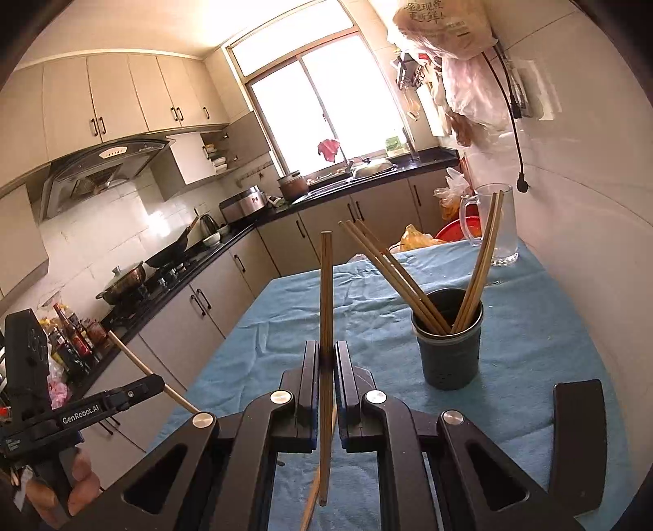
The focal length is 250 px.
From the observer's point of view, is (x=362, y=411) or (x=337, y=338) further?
(x=337, y=338)

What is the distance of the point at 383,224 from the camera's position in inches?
58.87

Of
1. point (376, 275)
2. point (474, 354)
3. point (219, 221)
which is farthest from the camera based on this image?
point (219, 221)

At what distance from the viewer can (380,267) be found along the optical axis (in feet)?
0.831

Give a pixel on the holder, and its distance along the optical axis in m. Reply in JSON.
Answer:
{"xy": [449, 351], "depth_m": 0.222}

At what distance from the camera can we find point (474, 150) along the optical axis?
32.54 inches

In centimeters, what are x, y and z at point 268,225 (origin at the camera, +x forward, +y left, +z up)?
(171.4, 37.3, 40.4)

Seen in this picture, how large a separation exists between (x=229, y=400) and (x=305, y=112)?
7.077 feet

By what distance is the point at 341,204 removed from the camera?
1.503m

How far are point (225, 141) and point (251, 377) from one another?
2260mm

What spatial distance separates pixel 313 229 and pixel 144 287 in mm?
1119

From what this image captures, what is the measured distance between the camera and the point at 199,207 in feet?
6.326

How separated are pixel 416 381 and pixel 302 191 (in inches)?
72.69

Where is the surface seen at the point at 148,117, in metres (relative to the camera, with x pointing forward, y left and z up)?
(1.052, 1.116, 1.065)

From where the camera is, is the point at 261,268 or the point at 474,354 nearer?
the point at 474,354

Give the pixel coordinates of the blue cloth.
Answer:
[543,327]

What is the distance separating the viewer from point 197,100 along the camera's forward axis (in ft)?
4.813

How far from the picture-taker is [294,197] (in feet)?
6.282

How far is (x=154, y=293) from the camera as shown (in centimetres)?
107.4
